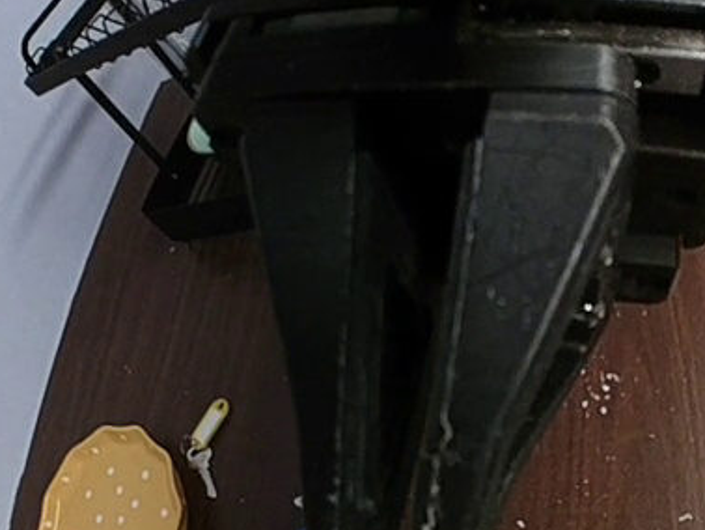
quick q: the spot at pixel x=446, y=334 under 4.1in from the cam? yes
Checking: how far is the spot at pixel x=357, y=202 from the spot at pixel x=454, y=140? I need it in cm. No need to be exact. 2cm
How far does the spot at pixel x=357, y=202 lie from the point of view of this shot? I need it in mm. 90mm
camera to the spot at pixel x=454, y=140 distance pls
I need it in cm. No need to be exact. 10cm
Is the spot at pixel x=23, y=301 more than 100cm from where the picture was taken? no
